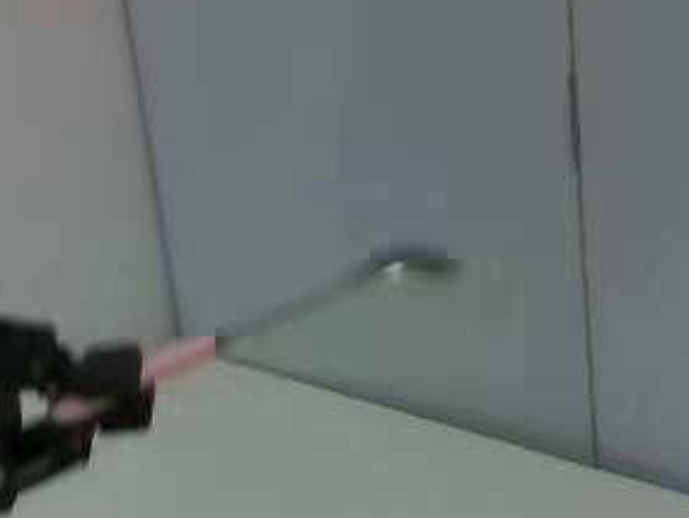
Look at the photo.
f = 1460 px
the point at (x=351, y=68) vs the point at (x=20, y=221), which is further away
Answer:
The point at (x=20, y=221) sits farther back.
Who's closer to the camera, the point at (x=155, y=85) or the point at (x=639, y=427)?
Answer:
That would be the point at (x=639, y=427).
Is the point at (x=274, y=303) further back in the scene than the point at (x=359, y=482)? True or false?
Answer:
true
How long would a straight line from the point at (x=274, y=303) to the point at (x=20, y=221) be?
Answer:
Roughly 19.0 cm.
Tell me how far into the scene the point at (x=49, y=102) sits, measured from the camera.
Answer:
About 101.9 cm.
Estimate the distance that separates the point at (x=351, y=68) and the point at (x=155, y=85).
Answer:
~22.4 cm
